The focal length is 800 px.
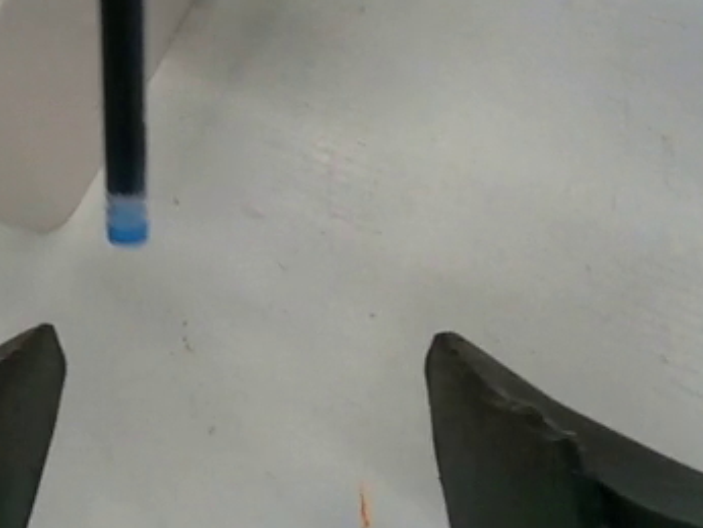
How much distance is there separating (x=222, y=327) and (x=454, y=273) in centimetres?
8.8

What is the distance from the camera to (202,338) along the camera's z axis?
0.289m

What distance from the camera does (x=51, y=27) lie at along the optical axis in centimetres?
27.9

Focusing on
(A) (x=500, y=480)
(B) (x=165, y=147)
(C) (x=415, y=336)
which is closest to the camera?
(A) (x=500, y=480)

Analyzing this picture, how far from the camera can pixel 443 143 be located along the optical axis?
0.861ft

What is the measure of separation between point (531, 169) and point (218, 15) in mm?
146

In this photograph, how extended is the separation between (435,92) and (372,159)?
3.0cm

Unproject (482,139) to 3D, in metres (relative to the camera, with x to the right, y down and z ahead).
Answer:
(0.041, -0.040, 0.257)

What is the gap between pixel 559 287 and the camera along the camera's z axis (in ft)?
0.779

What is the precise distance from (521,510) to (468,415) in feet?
0.091

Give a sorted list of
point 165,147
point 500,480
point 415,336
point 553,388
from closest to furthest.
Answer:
1. point 500,480
2. point 553,388
3. point 415,336
4. point 165,147

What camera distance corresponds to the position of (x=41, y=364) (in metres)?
0.133

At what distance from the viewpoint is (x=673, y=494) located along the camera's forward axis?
0.262ft

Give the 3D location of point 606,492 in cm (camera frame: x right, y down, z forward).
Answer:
(2.5, 2.2, 8.0)

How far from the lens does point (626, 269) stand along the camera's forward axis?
0.756 ft

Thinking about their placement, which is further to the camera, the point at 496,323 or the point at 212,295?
the point at 212,295

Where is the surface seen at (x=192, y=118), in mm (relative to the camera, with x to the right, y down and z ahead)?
(-64, -58, 312)

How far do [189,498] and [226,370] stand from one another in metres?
0.047

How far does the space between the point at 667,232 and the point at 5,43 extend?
22.3 centimetres

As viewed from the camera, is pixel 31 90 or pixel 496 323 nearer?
pixel 496 323

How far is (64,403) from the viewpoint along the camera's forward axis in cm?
31.2

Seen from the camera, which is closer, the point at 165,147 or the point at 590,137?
the point at 590,137

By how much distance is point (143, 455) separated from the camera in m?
0.290
